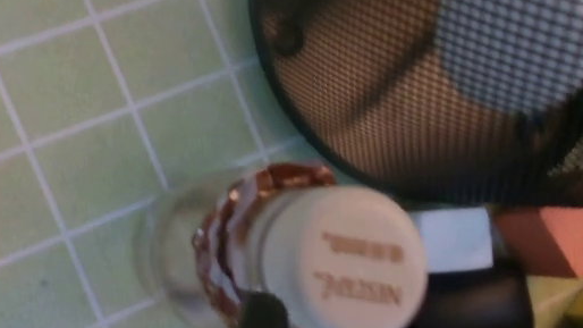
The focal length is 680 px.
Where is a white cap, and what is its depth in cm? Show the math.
Pixel: (341, 250)
Opposite edges: (262, 275), (425, 258)
Size in pixels = √((425 − 262)² + (275 − 258)²) = 164 px
Actual size ≈ 3.3 cm
Distance = focal length × actual size ÷ size in pixels = 680 × 3.3 ÷ 164 = 13.7 cm
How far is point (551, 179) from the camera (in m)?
0.29
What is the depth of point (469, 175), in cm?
29.8
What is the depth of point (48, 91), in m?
0.29
